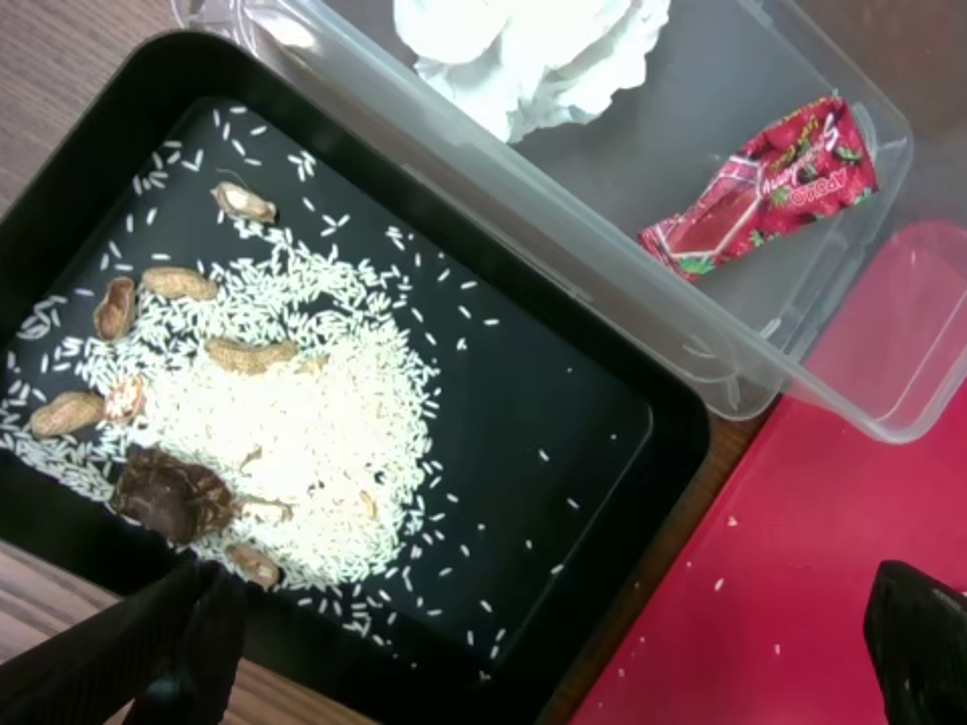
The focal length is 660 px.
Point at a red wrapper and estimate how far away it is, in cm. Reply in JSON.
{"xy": [798, 174], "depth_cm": 31.9}
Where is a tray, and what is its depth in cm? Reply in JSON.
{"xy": [557, 395], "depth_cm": 31.2}
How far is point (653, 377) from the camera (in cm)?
29.7
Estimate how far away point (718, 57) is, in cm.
32.1
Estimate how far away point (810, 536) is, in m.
0.358
